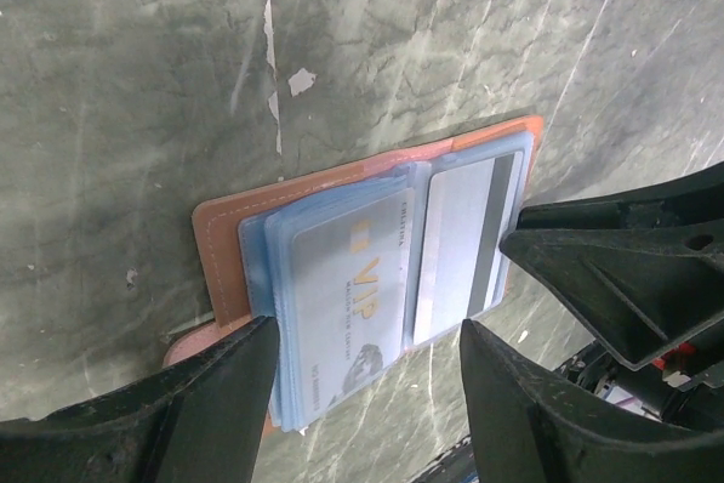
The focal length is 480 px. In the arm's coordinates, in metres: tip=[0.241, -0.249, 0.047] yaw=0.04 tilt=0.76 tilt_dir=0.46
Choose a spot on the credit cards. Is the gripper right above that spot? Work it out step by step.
Credit cards: at (353, 306)
Spot straight below the gripper: (337, 290)
Error right in the picture ≈ 0.007 m
Error up in the picture ≈ -0.010 m
Picture right, in the arm's axes = (cos(yaw), sin(yaw)) = (cos(0.04), sin(0.04)) = (0.999, 0.040)
Picture up, in the arm's axes = (-sin(yaw), cos(yaw)) = (-0.040, 0.999)
Move = error right · picture right + error up · picture up = 0.007 · (0.999, 0.040) + (-0.010) · (-0.040, 0.999) = (0.007, -0.010) m
Goal = tip + move = (0.241, -0.249) + (0.007, -0.010) = (0.248, -0.259) m
Distance to move = √(0.007² + (-0.010)²) = 0.012 m
Lined up (within 0.02 m)? 0.012 < 0.02, so yes
